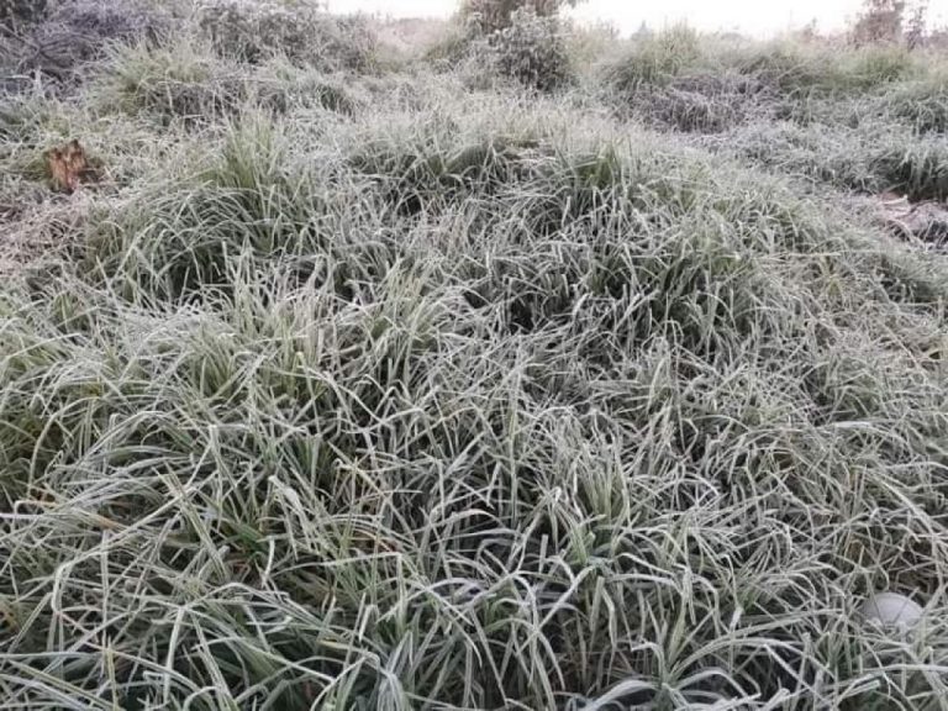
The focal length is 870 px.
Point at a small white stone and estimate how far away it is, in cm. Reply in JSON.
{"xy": [891, 610], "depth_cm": 164.2}
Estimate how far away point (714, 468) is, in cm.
181.6
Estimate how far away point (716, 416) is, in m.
1.863
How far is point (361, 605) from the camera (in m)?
1.490
